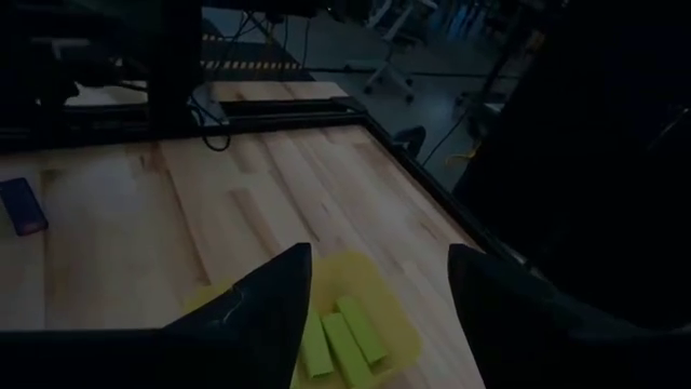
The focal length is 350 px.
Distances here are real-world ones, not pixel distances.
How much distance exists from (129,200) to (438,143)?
2441 millimetres

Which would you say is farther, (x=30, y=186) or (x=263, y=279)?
(x=30, y=186)

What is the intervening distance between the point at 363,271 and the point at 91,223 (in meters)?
0.308

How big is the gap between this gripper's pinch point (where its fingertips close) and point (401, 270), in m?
0.372

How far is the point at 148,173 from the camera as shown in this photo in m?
0.470

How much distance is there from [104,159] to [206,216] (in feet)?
0.546

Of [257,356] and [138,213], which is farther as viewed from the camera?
[138,213]

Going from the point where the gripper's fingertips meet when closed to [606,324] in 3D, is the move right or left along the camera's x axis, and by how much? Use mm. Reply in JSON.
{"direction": "right", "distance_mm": 34}

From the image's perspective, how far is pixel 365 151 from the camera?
66.4 centimetres

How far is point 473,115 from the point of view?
310.1 cm

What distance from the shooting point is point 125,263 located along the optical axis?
1.204 ft

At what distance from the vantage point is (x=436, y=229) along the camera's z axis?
0.553 metres

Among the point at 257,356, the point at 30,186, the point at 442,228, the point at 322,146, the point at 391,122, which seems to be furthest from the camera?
the point at 391,122

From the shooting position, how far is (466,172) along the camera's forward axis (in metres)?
1.823

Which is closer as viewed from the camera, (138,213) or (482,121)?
(138,213)

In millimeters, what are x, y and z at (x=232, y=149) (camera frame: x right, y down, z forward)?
(-184, -74, 558)

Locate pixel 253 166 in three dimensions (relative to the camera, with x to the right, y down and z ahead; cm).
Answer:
(-14.6, -4.5, 54.0)

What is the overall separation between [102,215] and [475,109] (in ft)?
10.468

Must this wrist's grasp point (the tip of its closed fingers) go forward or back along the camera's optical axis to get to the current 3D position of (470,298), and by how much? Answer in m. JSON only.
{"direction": "back", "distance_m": 0.018}

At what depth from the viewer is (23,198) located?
376 mm

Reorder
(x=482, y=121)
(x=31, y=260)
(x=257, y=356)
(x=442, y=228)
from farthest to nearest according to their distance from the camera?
1. (x=482, y=121)
2. (x=442, y=228)
3. (x=31, y=260)
4. (x=257, y=356)

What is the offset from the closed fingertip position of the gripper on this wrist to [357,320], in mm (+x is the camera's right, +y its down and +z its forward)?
(-1, 114, 265)

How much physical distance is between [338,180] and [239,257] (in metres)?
0.220

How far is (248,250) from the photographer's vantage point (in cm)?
42.4

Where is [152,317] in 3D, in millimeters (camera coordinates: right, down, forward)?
(-188, 116, 334)

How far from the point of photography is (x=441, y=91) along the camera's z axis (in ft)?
11.554

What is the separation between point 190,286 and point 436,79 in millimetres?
3778
